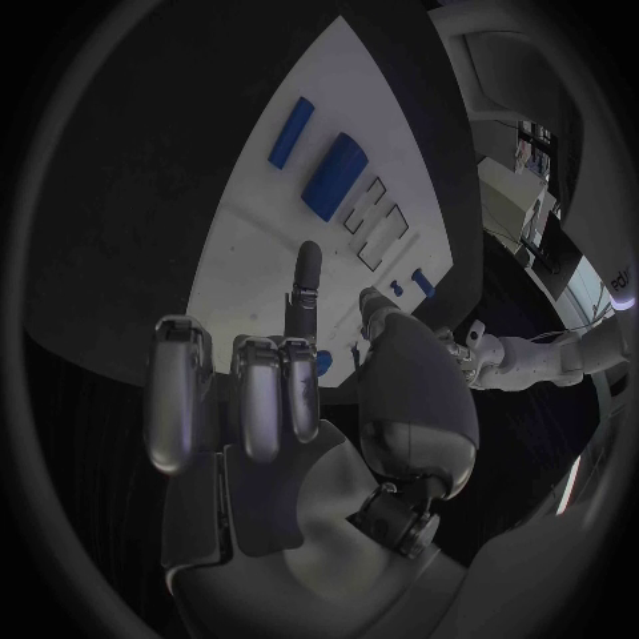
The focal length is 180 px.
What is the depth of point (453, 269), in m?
0.329
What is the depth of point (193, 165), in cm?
10.9
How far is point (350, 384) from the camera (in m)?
0.485
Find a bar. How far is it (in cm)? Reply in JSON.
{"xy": [292, 129], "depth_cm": 10.8}
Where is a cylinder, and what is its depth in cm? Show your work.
Location: (336, 173)
Edges: (311, 210), (356, 144)
Size in pixels = sqrt((356 - 311)**2 + (210 - 144)**2) = 80 px
True size ~ 6.0 cm
Depth = focal length * true size / size in pixels = 180 * 6.0 / 80 = 13.5 cm
